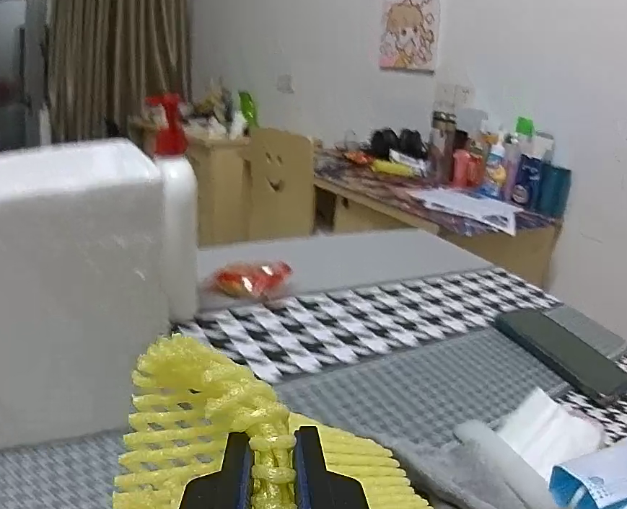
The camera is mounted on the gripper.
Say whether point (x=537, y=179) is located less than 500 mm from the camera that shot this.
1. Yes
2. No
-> 2
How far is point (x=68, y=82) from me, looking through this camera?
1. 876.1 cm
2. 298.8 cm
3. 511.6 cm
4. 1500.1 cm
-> 2
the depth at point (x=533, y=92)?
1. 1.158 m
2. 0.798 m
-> 1
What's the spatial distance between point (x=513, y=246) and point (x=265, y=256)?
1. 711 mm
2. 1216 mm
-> 1
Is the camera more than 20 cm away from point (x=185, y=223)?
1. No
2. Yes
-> 2
